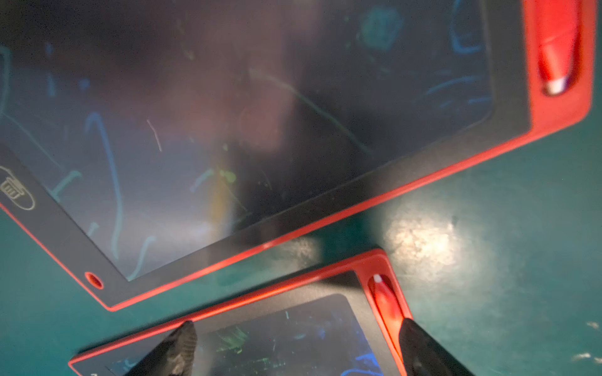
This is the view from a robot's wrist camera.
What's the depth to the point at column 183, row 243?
Depth: 99 millimeters.
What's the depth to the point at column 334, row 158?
Depth: 77 millimeters.
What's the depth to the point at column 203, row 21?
Depth: 65 millimeters.
